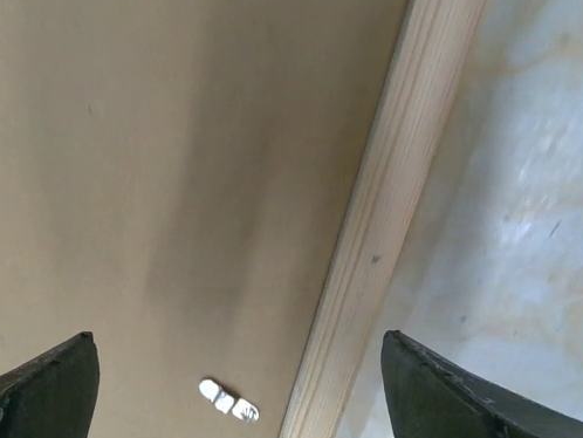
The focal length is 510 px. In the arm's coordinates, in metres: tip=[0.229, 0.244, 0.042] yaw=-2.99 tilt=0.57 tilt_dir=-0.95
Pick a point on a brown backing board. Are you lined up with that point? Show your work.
Brown backing board: at (57, 159)
Going straight down, the gripper lands at: (260, 309)
Gap right in the picture ≈ -0.071 m
Gap up in the picture ≈ 0.046 m
Picture right, in the arm's axes = (cos(yaw), sin(yaw)) = (cos(-2.99), sin(-2.99)) = (-0.989, -0.151)
Picture up, in the arm's axes = (-sin(yaw), cos(yaw)) = (0.151, -0.989)
Move = gap right × picture right + gap up × picture up = -0.071 × (-0.989, -0.151) + 0.046 × (0.151, -0.989) = (0.077, -0.035) m
Target = tip + move = (0.229, 0.244) + (0.077, -0.035) = (0.306, 0.209) m
Distance to move = √(0.077² + (-0.035)²) = 0.085 m
Lined up (within 0.02 m)? 0.085 ≥ 0.02, so no
